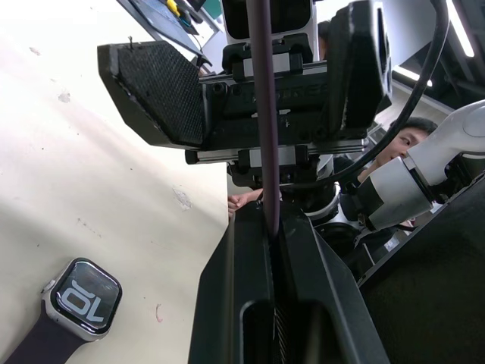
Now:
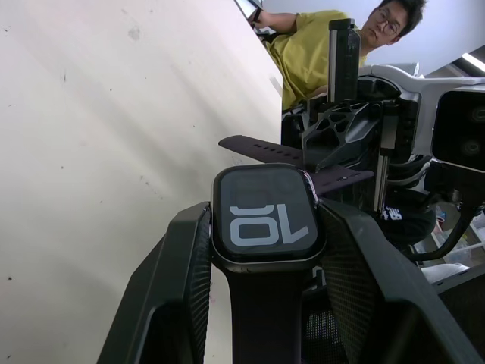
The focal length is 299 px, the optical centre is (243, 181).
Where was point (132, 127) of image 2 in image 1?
[77, 187]
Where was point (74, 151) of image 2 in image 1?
[20, 218]
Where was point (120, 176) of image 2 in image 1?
[66, 233]
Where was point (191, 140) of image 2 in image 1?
[138, 190]
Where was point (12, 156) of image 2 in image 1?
out of view
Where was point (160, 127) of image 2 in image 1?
[106, 183]
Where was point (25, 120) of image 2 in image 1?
out of view
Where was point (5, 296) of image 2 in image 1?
out of view
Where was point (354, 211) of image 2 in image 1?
on the gripper
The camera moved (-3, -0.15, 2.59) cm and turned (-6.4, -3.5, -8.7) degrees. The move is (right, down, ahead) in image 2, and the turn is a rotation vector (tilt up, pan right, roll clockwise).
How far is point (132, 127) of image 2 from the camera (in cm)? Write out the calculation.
In image 1: (77, 187)
Lens distortion: small
Without the rotation = (77, 187) rotated by (6.4, 3.5, 8.7) degrees = (102, 131)
Shift in x = 102 - 132 = -30 px
Pixels from centre = 102 - 243 = -141 px
Depth = (focal length * move right - pixels from centre * move ahead) / shift = (299 * (-3) - (-141) * 2.59) / (-30) = (-897 - (-365.19)) / (-30) = -531.81 / (-30) = 17.7 cm
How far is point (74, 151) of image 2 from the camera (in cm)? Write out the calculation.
In image 1: (20, 218)
Lens distortion: small
Without the rotation = (20, 218) rotated by (6.4, 3.5, 8.7) degrees = (47, 152)
Shift in x = 47 - 74 = -27 px
Pixels from centre = 47 - 243 = -196 px
Depth = (focal length * move right - pixels from centre * move ahead) / shift = (299 * (-3) - (-196) * 2.59) / (-27) = (-897 - (-507.64)) / (-27) = -389.36 / (-27) = 14.4 cm
